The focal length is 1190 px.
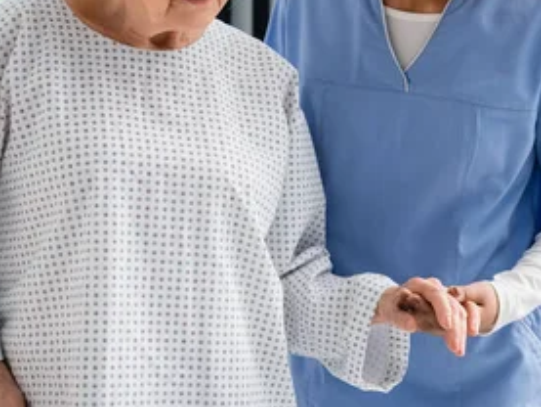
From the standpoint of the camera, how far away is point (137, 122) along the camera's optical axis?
3.79 feet

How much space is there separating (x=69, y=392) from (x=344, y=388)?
1.39ft

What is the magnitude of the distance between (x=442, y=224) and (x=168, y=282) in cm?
39

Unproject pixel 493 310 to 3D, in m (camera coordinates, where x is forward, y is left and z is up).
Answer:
(1.28, -0.24, -0.11)

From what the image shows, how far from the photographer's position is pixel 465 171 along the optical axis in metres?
1.38

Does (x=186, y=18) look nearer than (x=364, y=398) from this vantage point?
Yes

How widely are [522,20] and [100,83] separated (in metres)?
0.53

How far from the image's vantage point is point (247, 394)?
1.21 m

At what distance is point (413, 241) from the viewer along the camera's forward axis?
1408 mm

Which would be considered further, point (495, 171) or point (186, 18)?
point (495, 171)

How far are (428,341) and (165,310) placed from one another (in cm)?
41

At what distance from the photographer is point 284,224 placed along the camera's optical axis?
1303mm

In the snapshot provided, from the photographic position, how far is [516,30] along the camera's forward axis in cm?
140

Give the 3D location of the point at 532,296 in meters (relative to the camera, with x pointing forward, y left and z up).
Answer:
(1.33, -0.29, -0.10)

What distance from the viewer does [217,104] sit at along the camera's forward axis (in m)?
1.22

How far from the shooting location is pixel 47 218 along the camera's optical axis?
3.71 ft

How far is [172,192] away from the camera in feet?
3.76

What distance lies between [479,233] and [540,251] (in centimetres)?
7

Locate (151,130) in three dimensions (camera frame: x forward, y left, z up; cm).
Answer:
(116, 12, 7)

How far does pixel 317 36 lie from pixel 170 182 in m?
0.39
